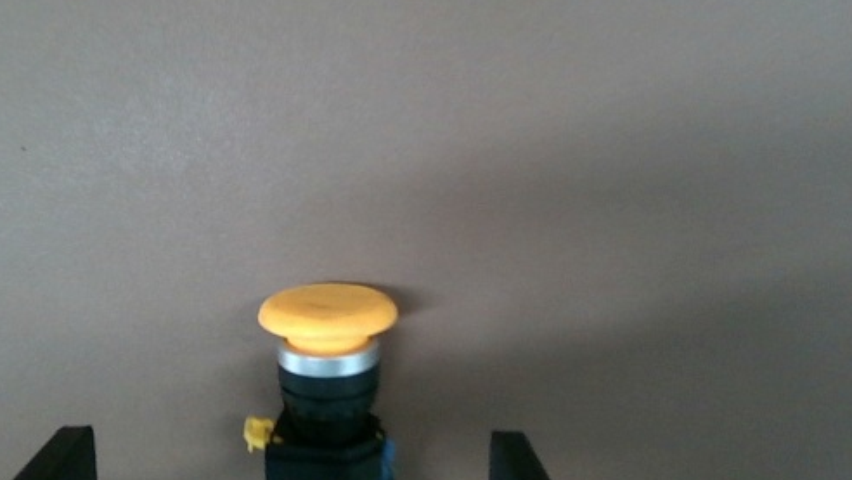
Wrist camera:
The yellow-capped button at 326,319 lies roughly 4 centimeters from the fingertips.
